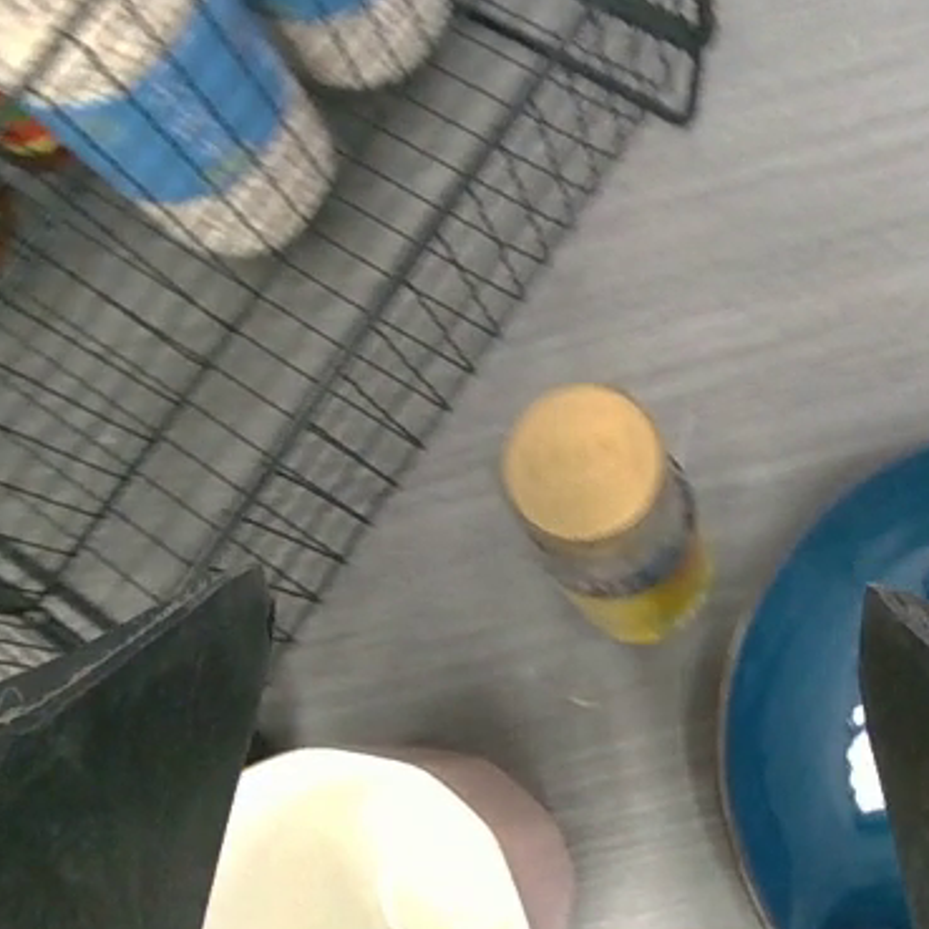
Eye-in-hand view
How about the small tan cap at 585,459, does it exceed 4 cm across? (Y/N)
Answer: N
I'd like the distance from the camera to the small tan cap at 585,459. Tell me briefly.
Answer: The estimated depth of the small tan cap at 585,459 from the camera is 19.0 cm.
